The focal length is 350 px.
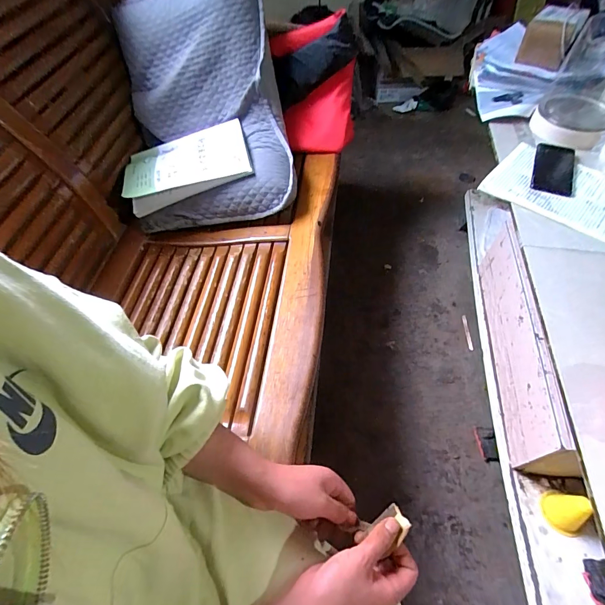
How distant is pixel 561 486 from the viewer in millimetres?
689

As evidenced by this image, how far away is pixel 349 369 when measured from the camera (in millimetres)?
928

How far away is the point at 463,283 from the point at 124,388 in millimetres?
1069

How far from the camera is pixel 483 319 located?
0.933m

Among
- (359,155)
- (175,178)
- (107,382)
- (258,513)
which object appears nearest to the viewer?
(107,382)

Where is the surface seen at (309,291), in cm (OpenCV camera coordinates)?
(1.4, -2.1, 70.3)

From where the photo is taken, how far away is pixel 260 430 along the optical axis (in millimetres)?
558

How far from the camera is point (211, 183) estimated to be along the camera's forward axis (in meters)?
0.801

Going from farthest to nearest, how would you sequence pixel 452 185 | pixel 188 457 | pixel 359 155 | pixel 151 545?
pixel 359 155
pixel 452 185
pixel 188 457
pixel 151 545

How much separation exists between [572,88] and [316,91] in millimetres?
579

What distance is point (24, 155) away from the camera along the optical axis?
2.208 feet

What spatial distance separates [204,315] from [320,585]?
1.701 ft

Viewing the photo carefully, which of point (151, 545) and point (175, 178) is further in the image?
point (175, 178)

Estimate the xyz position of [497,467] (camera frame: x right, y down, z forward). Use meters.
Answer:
(0.435, 0.368, 0.789)

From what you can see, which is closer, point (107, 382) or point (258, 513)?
point (107, 382)

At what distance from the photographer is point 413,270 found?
112.3cm

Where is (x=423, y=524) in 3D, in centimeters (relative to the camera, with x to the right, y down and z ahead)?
(25.1, 45.9, 73.0)

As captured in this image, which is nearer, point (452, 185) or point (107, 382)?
point (107, 382)

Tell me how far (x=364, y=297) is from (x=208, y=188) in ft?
1.760

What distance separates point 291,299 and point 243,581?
0.449m

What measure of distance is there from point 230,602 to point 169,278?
0.622 m

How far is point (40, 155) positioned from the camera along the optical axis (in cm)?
70.2

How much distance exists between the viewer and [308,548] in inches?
15.32
